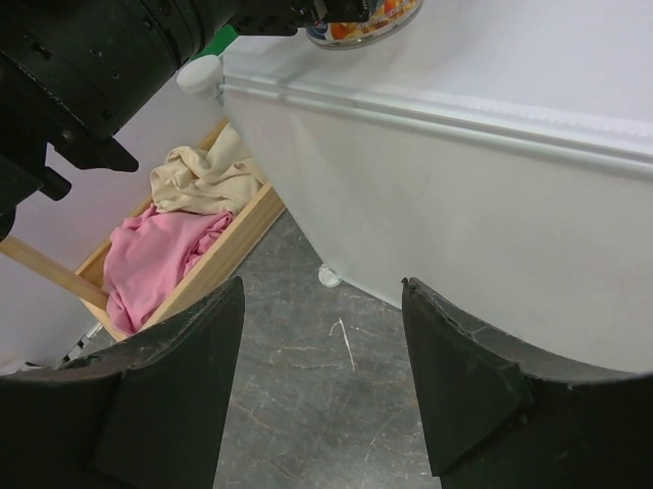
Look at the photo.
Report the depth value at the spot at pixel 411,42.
Looks like 235 mm.

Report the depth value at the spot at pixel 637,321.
Looks like 216 mm.

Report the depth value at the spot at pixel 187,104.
Looks like 704 mm.

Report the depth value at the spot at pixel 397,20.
Looks like 245 mm.

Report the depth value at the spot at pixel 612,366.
Looks like 271 mm.

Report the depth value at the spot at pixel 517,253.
Looks like 233 mm.

